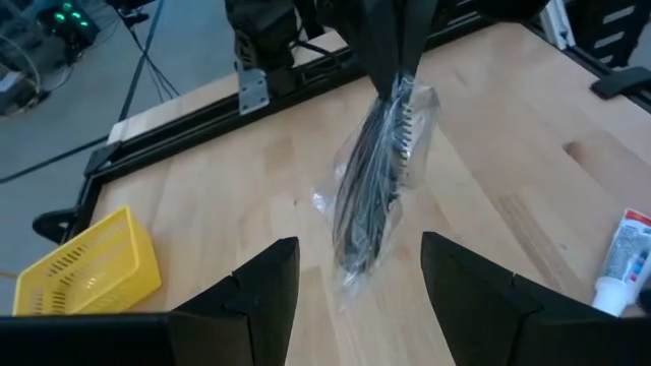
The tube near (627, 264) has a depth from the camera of 24.7cm.
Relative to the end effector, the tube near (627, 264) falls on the right.
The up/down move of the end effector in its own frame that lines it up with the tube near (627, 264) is 8.5cm down.
